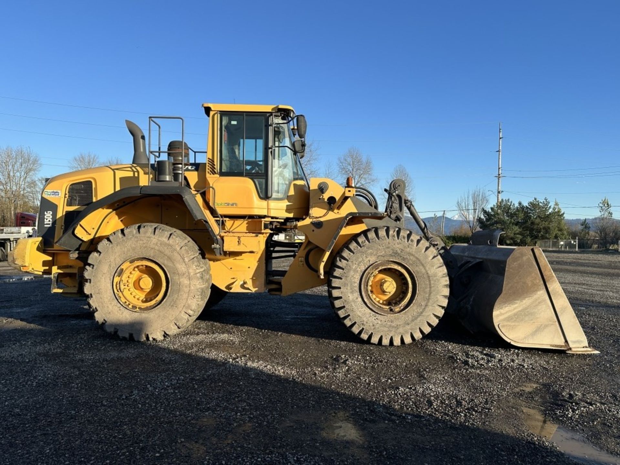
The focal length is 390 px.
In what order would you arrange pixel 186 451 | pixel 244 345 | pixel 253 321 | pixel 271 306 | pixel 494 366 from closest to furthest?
pixel 186 451 < pixel 494 366 < pixel 244 345 < pixel 253 321 < pixel 271 306

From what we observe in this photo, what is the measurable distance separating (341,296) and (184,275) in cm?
202

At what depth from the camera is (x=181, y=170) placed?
5395 millimetres

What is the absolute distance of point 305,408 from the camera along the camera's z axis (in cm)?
316

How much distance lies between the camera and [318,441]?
267 centimetres

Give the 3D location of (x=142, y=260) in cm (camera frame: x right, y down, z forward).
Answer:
(-217, 37, 509)

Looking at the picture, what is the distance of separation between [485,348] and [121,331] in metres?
4.46

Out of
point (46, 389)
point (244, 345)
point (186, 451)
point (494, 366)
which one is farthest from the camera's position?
point (244, 345)

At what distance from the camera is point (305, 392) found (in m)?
3.47

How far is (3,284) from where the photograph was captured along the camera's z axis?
10.9m

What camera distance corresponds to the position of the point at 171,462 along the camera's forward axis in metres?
2.41

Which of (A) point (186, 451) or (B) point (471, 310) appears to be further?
(B) point (471, 310)

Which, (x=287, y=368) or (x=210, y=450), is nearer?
(x=210, y=450)

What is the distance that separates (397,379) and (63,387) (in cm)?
306

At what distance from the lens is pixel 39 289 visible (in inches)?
389

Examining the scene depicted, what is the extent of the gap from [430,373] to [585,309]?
17.2ft

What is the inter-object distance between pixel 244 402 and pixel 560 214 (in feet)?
137

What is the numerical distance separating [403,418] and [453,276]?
2956mm

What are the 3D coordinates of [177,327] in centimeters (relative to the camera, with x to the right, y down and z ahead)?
(-168, 121, 496)

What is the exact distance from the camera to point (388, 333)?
4770 mm

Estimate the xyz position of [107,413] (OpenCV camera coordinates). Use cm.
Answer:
(-157, 140, 304)

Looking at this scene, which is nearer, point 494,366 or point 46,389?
point 46,389

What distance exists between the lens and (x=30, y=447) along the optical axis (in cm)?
256
